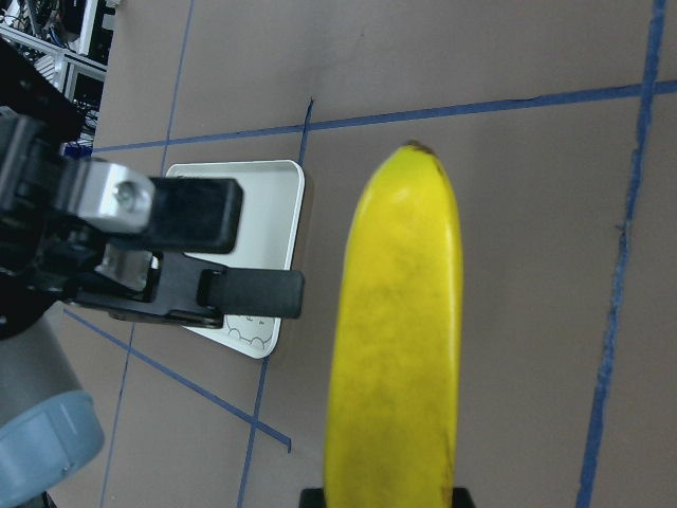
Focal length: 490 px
Report the depth value at the spot at (581, 394).
A) 381mm B) 685mm
Answer: A
How far off is the spot at (651, 488) from whoever took this picture?
A) 578mm B) 342mm C) 978mm
Answer: B
Looking at this photo, what's the depth of the spot at (412, 72)?
A) 542mm B) 258mm
Answer: A
Please report the distance between the lens and the spot at (414, 69).
A) 1000mm B) 540mm C) 3429mm D) 1852mm
Answer: B
What is the depth value of the spot at (174, 452)?
A) 2962mm B) 769mm C) 5815mm D) 1509mm
Answer: B
What's the distance between the spot at (593, 62) and the spot at (581, 394)?
A) 32mm B) 65mm C) 133mm D) 271mm
Answer: D
How far off is the spot at (593, 62) from whoever took this picture?
A) 266mm B) 174mm C) 408mm D) 113mm
Answer: C
Estimate the distance between the camera and the spot at (625, 23).
A) 628mm B) 394mm C) 1000mm D) 1592mm
Answer: B
